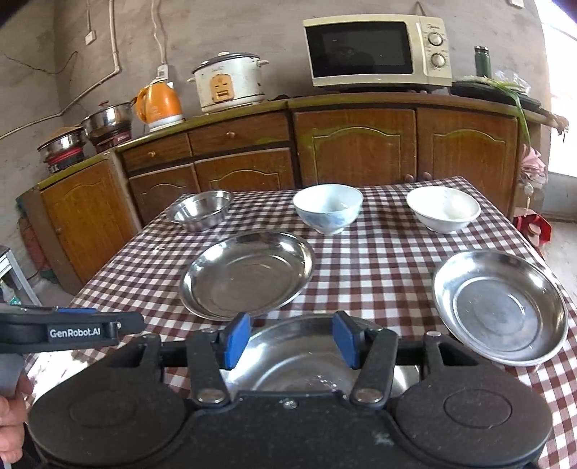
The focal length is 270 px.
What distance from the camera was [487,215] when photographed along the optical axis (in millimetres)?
447

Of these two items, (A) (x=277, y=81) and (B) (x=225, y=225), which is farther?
(A) (x=277, y=81)

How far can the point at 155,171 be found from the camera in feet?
3.130

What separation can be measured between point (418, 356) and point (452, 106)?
2.669ft

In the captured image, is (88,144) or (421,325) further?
(88,144)

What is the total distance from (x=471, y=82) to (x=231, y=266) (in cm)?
96.4

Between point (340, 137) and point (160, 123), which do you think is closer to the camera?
point (340, 137)

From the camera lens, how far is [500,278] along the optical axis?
1.007 feet

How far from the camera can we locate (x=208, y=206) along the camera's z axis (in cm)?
63.7

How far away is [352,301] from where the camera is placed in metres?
0.338

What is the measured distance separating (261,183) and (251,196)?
0.612 ft

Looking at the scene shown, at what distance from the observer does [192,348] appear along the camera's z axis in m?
0.078

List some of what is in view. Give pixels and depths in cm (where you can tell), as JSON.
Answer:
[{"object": "blue-patterned bowl", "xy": [328, 205]}, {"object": "steel bowl", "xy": [200, 209]}, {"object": "white bowl", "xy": [443, 207], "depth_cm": 48.6}]

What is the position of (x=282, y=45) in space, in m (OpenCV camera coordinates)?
(-0.034, -0.972, 0.980)

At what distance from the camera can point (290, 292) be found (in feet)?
1.209

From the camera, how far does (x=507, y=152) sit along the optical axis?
23.54 inches

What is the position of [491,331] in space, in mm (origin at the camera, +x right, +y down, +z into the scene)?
(245, 95, 247)

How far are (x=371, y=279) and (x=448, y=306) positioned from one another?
120 mm
